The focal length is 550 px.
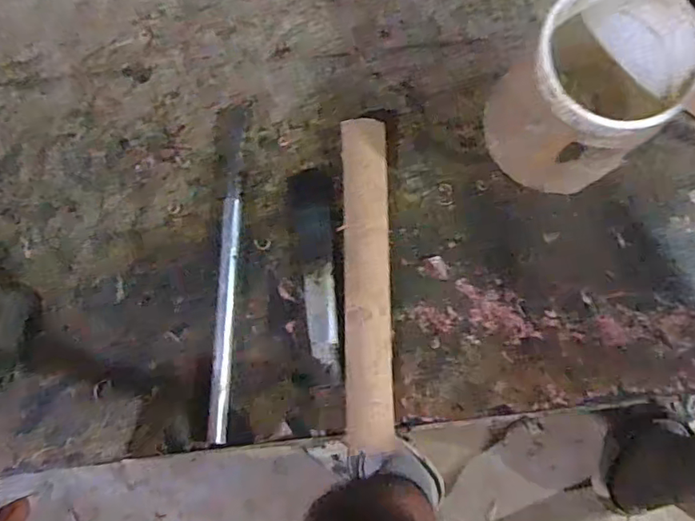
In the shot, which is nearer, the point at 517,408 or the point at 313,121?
the point at 517,408

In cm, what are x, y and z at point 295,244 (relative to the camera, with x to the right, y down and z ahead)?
(-3.8, -1.1, 39.9)

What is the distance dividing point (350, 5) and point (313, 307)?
0.822 feet

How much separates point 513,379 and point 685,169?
0.688ft

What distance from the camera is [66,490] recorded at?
870mm

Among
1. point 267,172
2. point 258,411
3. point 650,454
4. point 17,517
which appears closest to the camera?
point 17,517

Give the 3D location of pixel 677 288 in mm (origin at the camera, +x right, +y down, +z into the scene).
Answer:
(239, 20, 399)

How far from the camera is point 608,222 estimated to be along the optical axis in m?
0.41

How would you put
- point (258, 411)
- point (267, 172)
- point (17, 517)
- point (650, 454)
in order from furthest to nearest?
point (650, 454) → point (267, 172) → point (258, 411) → point (17, 517)

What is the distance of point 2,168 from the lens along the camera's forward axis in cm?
40.7

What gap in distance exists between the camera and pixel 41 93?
425mm

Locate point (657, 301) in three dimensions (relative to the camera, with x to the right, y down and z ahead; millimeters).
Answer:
(224, 30, 397)

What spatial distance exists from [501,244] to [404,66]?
0.530 ft

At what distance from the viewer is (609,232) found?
15.93 inches

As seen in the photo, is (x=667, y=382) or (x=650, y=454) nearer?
(x=667, y=382)

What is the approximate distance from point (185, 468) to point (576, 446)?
2.006 feet

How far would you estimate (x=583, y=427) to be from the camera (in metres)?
0.87

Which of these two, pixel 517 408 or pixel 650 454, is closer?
pixel 517 408

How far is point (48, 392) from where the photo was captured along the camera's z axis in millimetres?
372

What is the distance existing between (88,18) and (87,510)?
70.3 cm

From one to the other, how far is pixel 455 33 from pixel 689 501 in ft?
2.24

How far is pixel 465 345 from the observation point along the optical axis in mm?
386

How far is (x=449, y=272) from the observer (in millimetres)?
399
